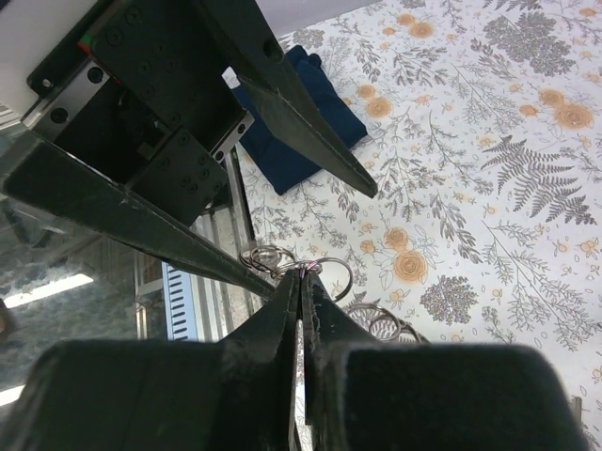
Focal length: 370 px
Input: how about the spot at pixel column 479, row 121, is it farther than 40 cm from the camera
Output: Yes
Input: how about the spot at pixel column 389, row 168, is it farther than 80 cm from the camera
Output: No
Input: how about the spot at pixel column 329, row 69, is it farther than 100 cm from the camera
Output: No
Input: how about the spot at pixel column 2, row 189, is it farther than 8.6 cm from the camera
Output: Yes
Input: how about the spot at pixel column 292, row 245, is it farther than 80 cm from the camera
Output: No
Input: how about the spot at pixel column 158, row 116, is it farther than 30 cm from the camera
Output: No
